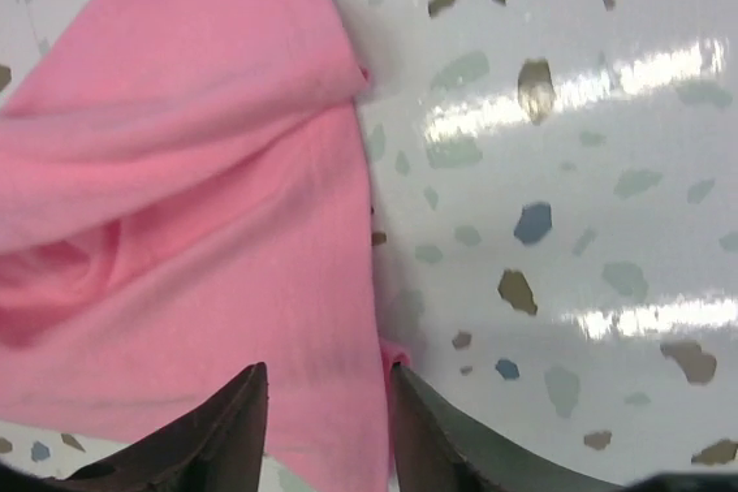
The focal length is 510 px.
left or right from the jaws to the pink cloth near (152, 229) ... Left
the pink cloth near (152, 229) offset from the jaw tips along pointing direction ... 97 mm
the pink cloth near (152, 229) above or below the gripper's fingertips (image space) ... Above
